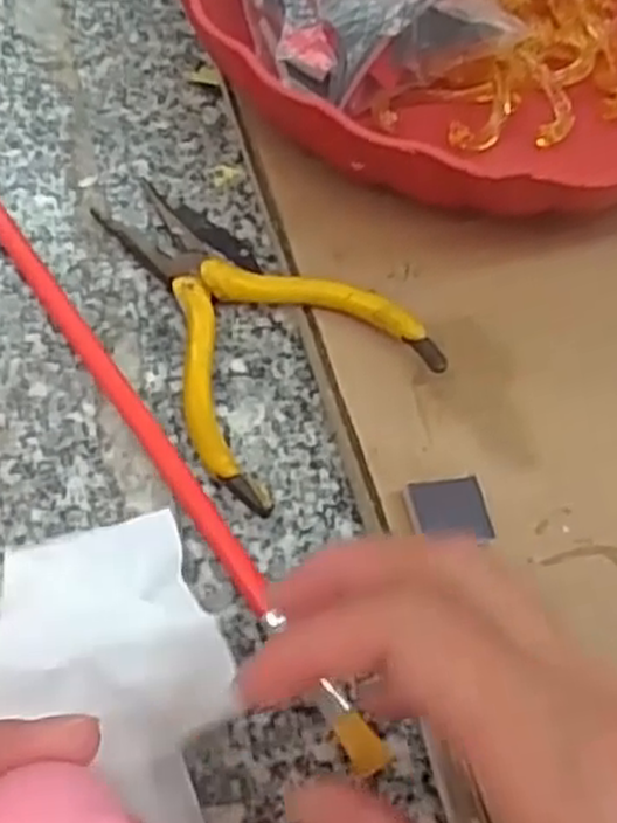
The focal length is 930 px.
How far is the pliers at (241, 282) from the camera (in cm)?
29.6
